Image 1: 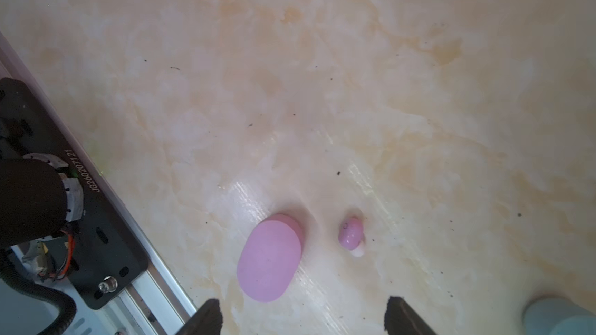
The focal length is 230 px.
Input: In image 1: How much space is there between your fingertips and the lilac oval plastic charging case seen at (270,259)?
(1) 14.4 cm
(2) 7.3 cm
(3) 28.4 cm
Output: (2)
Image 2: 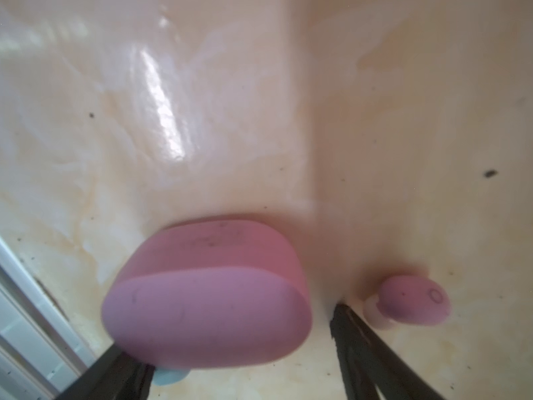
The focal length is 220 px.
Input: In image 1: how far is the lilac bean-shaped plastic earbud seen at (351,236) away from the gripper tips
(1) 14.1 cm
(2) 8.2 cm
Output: (2)
